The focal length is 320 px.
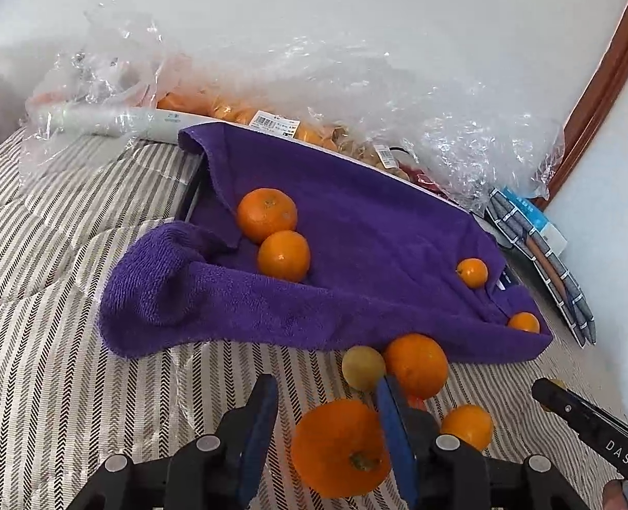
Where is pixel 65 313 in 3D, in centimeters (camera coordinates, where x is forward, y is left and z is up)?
(12.4, 12.8, -2.4)

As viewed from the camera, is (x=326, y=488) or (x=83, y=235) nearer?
(x=326, y=488)

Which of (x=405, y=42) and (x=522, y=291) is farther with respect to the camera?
(x=405, y=42)

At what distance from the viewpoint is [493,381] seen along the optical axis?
0.688 feet

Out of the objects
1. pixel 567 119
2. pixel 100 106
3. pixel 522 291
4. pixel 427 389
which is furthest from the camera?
pixel 567 119

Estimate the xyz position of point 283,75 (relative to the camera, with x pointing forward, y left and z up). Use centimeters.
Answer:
(38.2, 4.3, 24.7)

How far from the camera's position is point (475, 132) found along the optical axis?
1.300 feet

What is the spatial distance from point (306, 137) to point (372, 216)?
13.5 centimetres

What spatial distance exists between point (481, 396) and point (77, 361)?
25.4 cm

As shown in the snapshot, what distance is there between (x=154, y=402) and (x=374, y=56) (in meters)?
0.492

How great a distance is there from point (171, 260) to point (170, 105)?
10.61 inches

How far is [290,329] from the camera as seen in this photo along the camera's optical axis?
6.24 inches

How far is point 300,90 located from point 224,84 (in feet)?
0.336

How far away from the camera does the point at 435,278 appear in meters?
0.272

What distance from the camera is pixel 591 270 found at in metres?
0.501

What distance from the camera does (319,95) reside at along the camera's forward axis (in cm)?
40.5

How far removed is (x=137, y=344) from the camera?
12.3 cm

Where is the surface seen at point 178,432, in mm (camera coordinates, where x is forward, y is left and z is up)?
(108, 58, -72)

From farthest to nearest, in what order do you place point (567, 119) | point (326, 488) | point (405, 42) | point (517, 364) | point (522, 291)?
1. point (567, 119)
2. point (405, 42)
3. point (522, 291)
4. point (517, 364)
5. point (326, 488)

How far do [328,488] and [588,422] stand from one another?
0.549 ft

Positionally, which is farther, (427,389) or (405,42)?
(405,42)

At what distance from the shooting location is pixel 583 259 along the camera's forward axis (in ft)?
1.724

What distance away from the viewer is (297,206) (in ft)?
0.895
